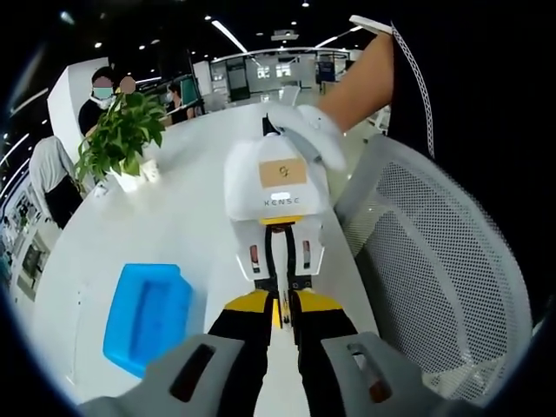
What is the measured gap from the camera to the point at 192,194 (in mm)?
424

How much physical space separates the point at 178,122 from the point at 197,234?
5.372 feet

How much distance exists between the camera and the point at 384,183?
0.25 meters

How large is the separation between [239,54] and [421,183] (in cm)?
600.8

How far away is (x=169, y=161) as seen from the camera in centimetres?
63.1

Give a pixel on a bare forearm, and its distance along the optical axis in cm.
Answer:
[356, 78], 20.3 cm

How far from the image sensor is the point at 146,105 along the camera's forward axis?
39.0 cm

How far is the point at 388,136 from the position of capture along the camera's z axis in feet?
0.77

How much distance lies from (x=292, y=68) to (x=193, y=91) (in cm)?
449.6

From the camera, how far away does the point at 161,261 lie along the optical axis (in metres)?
0.27

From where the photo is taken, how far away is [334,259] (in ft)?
0.84

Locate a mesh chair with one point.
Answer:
(434, 261)

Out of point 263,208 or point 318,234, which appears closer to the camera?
point 263,208

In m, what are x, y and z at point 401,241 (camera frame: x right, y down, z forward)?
(0.164, 0.044, 0.210)

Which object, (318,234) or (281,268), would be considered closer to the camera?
(318,234)

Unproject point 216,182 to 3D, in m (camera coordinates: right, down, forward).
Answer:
(-0.169, -0.069, 0.451)

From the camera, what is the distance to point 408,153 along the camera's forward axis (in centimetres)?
20.1

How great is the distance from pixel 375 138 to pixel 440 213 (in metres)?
0.15

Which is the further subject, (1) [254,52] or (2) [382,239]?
(1) [254,52]
